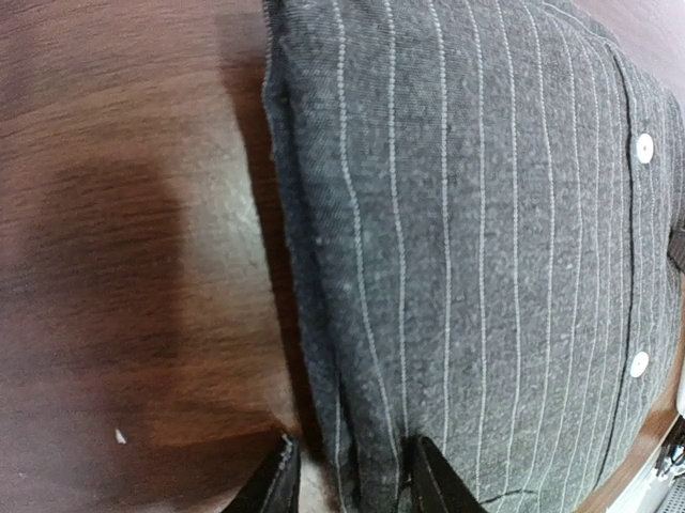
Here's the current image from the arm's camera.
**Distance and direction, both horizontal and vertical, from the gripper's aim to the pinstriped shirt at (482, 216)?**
right: 1.2 inches, then up: 2.5 inches

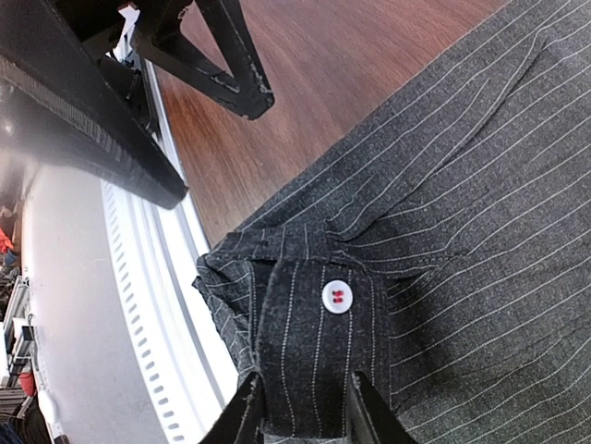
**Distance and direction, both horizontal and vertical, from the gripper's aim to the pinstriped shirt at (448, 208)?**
right: 2.7 inches, then up: 1.5 inches

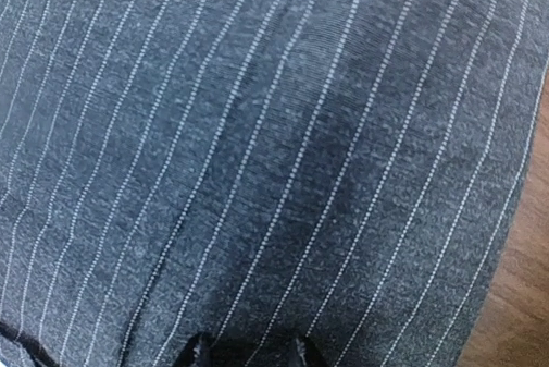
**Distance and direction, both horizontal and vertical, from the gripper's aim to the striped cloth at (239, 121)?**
left: 0.1 inches, then up: 2.3 inches

